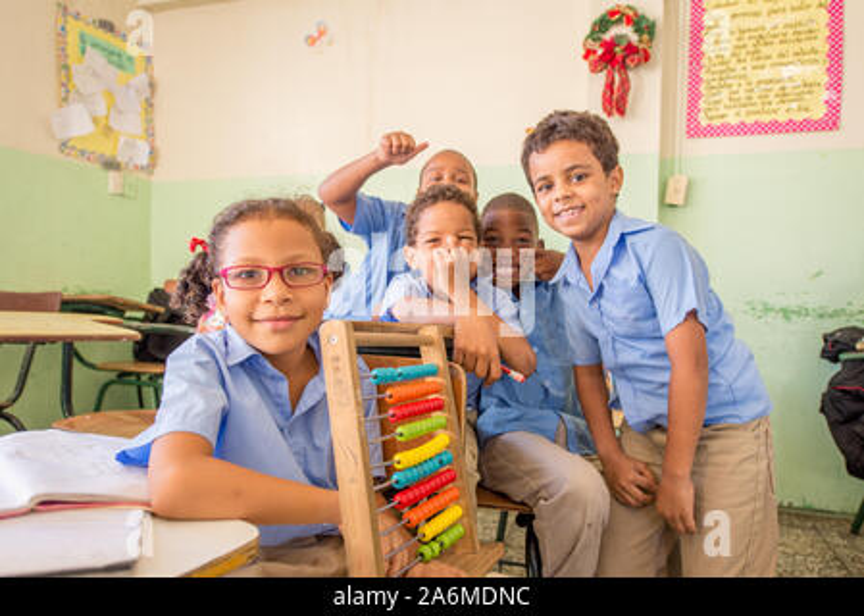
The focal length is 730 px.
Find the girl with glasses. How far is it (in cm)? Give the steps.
Pixel: (256, 395)
Endpoints: (245, 203), (268, 572)
Apparent size = √((268 − 245)² + (572 − 203)²) = 370 px
Real size ≈ 43.4 cm
Distance = focal length × real size / apparent size = 730 × 43.4 / 370 = 85.6 cm
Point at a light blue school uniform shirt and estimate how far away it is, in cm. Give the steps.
Pixel: (251, 416)
Endpoints: (166, 370), (374, 462)
Apparent size = √((374 − 166)² + (462 − 370)²) = 227 px
Real size ≈ 26.2 cm
Distance = focal length × real size / apparent size = 730 × 26.2 / 227 = 84.3 cm
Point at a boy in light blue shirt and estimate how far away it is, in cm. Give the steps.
Pixel: (657, 374)
Endpoints: (564, 112), (726, 574)
Apparent size = √((726 − 564)² + (574 − 112)²) = 490 px
Real size ≈ 77.4 cm
Distance = focal length × real size / apparent size = 730 × 77.4 / 490 = 115.3 cm
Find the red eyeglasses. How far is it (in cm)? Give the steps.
Pixel: (266, 274)
Endpoints: (220, 276), (326, 274)
Apparent size = √((326 − 220)² + (276 − 274)²) = 106 px
Real size ≈ 13.2 cm
Distance = focal length × real size / apparent size = 730 × 13.2 / 106 = 90.9 cm
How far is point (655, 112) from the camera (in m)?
2.187
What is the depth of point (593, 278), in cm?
115.7
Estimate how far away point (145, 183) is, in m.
2.923
